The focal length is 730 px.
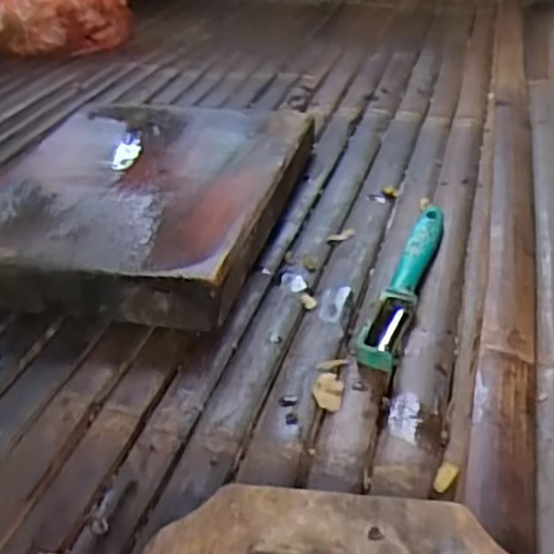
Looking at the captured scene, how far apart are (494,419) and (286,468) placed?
0.105m

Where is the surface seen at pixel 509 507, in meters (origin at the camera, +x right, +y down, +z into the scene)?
(0.101, 0.100, 0.323)

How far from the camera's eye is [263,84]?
855 millimetres

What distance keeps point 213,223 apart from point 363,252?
10.8cm

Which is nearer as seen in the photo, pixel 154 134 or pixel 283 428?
pixel 283 428

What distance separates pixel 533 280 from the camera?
46.7cm

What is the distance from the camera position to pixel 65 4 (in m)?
0.928

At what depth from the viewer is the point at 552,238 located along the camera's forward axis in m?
0.524

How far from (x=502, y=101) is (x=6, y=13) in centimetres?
61.5

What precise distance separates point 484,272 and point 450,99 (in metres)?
0.344

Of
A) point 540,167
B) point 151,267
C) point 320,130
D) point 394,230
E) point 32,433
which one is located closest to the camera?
point 32,433

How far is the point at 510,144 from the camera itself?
63.7cm

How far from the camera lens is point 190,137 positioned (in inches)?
24.79

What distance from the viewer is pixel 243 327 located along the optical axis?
44.9 cm

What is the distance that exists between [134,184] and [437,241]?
23.3 cm

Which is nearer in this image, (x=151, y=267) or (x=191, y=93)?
(x=151, y=267)

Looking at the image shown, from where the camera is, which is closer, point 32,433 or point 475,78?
point 32,433

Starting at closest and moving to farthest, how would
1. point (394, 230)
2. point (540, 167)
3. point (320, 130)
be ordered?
1. point (394, 230)
2. point (540, 167)
3. point (320, 130)

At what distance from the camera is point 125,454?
1.219ft

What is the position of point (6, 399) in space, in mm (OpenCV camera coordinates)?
(-149, 67, 408)

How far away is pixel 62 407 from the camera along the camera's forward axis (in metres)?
0.398

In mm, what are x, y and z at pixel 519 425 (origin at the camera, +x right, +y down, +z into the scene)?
(119, 73, 362)

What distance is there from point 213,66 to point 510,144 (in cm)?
42.0
